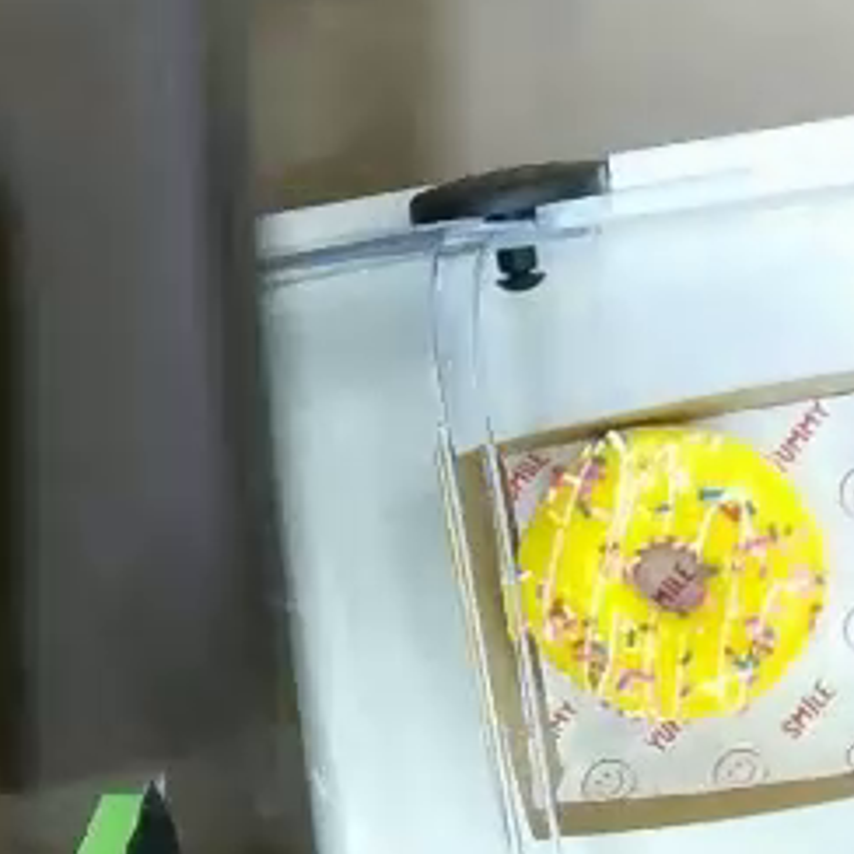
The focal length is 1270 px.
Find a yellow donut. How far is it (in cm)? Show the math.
Pixel: (670, 554)
Edges: (552, 492), (800, 650)
Size in pixels = √((800 - 552)² + (650 - 492)²) = 294 px
Physical size ≈ 9.0 cm
Depth = focal length × physical size / size in pixels = 1270 × 9.0 / 294 = 38.9 cm
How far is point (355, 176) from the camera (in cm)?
40.8
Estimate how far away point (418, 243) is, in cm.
38.5
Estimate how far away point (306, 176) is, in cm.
41.1
